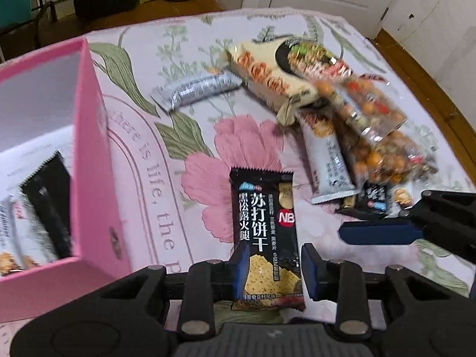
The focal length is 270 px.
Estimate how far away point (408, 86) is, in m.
1.445
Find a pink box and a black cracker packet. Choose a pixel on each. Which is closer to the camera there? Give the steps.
Pink box: pixel (65, 79), depth ~ 19.4 cm
Black cracker packet: pixel (262, 195), depth ~ 23.9 cm
Compare the depths: 19.4 < 23.9
Closer: pink box
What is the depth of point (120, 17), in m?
1.090
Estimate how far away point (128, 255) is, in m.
0.202
